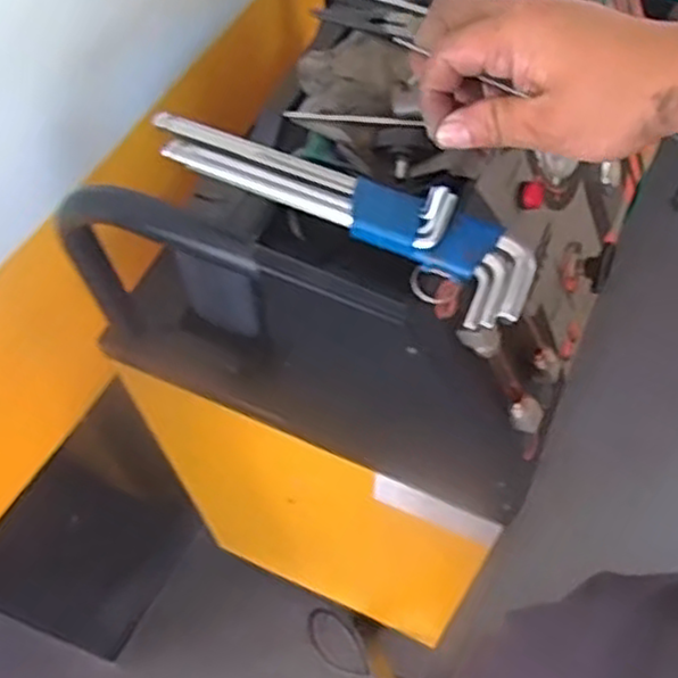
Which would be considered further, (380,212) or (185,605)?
(185,605)

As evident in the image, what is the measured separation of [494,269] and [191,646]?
1.05 m

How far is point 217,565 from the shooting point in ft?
4.21

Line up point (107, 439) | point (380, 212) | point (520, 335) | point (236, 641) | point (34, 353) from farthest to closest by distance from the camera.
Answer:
point (236, 641) > point (107, 439) > point (34, 353) > point (520, 335) > point (380, 212)

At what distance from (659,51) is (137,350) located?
467mm

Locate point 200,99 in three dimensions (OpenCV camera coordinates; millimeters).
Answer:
(-132, -231, 778)

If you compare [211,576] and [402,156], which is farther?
[211,576]

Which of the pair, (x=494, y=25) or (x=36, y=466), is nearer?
(x=494, y=25)

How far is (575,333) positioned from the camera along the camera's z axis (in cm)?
61.6

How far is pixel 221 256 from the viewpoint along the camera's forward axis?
48.1 centimetres

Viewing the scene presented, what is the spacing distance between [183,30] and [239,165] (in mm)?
402

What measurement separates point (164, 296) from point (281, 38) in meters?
0.31

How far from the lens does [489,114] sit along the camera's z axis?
366mm

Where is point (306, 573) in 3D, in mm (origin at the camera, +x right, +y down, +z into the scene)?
(-45, 339, 1175)

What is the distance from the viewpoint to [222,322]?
0.66 meters

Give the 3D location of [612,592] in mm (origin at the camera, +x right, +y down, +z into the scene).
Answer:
(184, 170, 528)

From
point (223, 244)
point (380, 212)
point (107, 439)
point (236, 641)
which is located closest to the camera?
point (380, 212)

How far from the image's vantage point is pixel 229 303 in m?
0.66

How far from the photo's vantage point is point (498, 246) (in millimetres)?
417

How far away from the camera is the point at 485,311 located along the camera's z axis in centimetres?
40.2

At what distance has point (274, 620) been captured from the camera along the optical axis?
1.27 m

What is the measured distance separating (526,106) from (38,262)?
46.4 cm

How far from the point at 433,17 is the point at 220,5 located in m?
0.47
